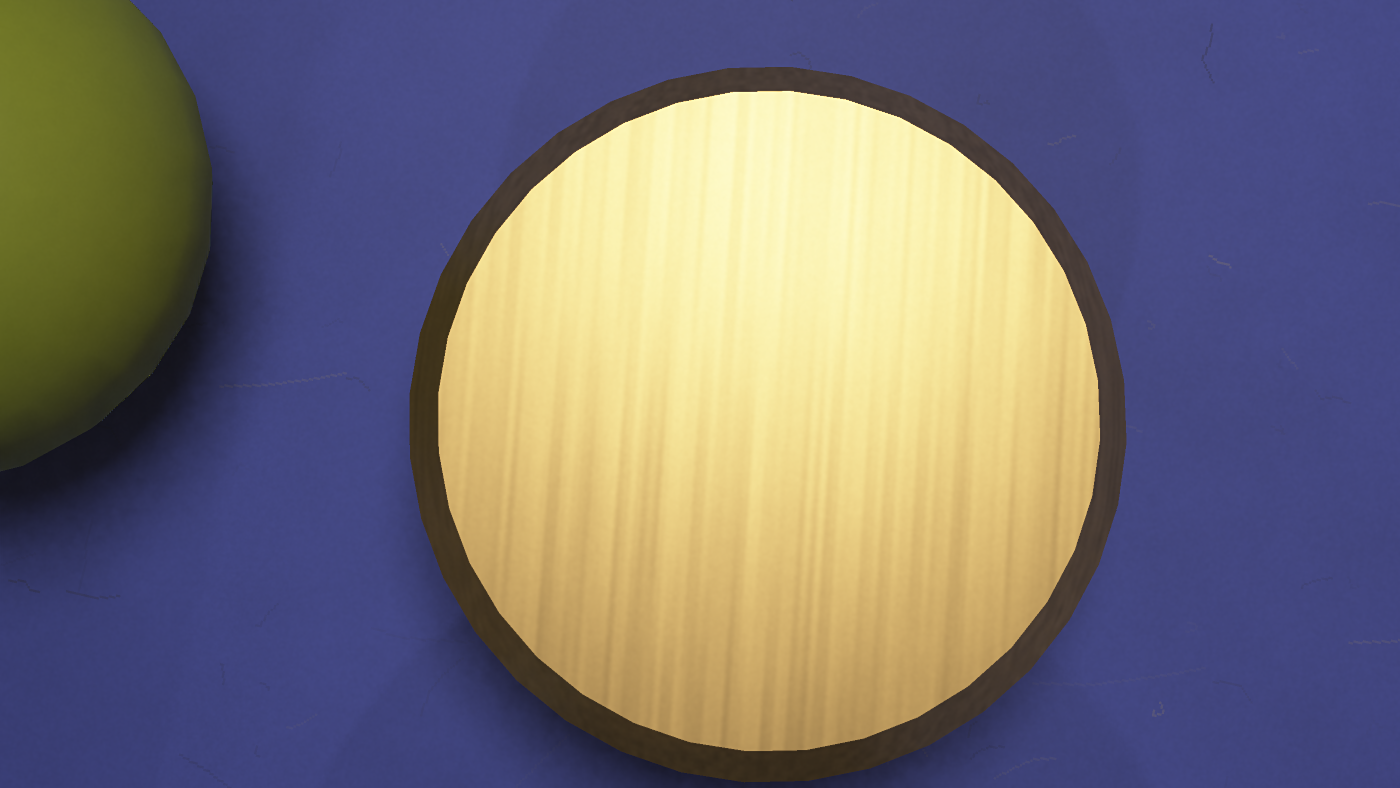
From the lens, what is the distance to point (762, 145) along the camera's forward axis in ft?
0.696

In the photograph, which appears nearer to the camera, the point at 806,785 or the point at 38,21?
the point at 38,21

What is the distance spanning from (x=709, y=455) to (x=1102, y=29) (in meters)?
0.089

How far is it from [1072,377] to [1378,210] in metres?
0.066

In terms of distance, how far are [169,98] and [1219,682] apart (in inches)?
6.04

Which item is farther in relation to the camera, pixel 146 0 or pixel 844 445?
pixel 146 0

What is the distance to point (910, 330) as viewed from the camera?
8.28 inches

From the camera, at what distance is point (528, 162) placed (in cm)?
21.5

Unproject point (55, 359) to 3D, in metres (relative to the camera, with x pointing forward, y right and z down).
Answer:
(0.199, -0.071, -0.004)

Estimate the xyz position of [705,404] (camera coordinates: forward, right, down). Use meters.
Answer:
(0.210, 0.001, 0.001)

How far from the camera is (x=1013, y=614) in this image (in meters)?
0.207

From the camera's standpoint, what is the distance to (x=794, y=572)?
208mm

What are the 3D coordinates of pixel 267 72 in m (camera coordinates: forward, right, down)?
(0.249, -0.060, -0.044)

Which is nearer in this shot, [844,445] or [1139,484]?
[844,445]

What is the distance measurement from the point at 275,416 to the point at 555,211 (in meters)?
0.058

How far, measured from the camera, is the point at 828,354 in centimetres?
21.0

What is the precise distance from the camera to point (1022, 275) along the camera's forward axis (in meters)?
0.211

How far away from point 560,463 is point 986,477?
4.9cm

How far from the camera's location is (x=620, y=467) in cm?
20.9

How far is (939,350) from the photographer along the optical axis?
8.27 inches

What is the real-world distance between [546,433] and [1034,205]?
64 mm
